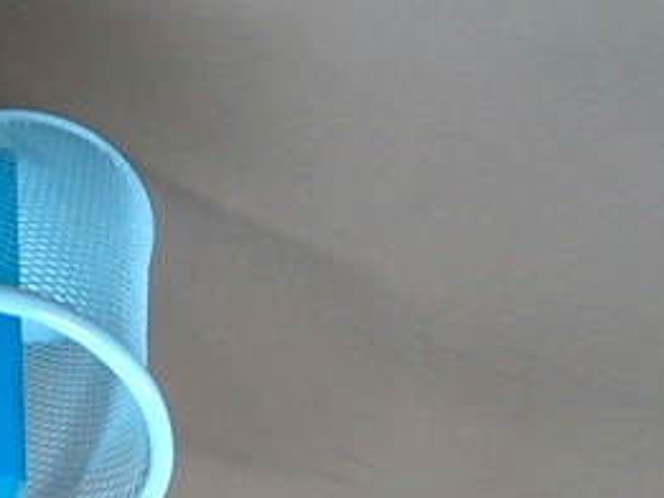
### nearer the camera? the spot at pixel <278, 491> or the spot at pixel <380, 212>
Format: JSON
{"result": "spot at pixel <380, 212>"}

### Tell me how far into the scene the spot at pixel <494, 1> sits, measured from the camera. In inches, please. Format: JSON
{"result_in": 10.9}

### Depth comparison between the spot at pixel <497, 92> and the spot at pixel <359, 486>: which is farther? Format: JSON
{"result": "spot at pixel <359, 486>"}

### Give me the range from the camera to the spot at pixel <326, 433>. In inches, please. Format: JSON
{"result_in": 13.7}

